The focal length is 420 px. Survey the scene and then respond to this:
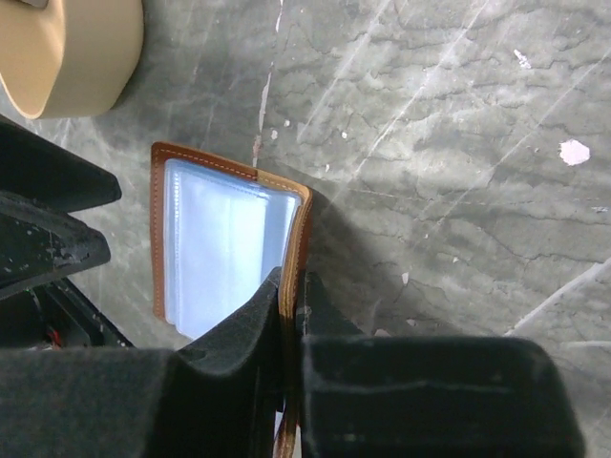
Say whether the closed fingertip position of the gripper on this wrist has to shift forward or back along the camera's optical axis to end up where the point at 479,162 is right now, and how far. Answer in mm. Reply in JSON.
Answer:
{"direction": "back", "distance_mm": 20}

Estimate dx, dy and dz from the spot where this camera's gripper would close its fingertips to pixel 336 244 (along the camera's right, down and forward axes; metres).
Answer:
(0.016, -0.011, 0.023)

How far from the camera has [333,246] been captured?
173mm

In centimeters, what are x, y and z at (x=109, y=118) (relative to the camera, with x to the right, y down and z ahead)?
(-12.4, -7.0, 26.3)

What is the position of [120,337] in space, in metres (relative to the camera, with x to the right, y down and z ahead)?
(-0.146, 0.085, 0.328)

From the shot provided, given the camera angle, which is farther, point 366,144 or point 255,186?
point 255,186

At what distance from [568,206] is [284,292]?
86 millimetres

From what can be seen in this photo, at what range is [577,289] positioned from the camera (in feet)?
0.393

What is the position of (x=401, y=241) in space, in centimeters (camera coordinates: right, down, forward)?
(3.5, 0.5, 15.3)

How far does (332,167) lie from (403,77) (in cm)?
4.3

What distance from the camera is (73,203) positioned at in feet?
0.639

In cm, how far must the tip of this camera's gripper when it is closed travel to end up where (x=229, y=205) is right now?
5.3

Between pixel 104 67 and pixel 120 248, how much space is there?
13.0 cm

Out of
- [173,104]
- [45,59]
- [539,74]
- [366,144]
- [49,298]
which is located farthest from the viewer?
[49,298]

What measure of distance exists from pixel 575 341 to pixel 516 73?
8.2 cm

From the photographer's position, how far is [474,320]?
14.2cm

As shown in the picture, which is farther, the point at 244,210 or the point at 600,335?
the point at 244,210

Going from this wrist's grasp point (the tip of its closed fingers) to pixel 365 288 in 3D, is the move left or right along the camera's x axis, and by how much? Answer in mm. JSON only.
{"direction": "right", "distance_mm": 27}

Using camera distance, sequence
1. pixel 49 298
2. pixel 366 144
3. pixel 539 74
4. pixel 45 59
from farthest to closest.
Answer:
1. pixel 49 298
2. pixel 45 59
3. pixel 366 144
4. pixel 539 74

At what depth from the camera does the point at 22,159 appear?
17.9 cm

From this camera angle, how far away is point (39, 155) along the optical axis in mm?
181

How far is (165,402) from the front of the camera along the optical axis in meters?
0.037

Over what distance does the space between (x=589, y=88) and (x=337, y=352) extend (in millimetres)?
114

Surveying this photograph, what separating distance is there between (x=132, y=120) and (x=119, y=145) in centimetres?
2.3

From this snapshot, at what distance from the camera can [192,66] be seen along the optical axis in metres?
0.203

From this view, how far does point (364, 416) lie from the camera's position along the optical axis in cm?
3.1
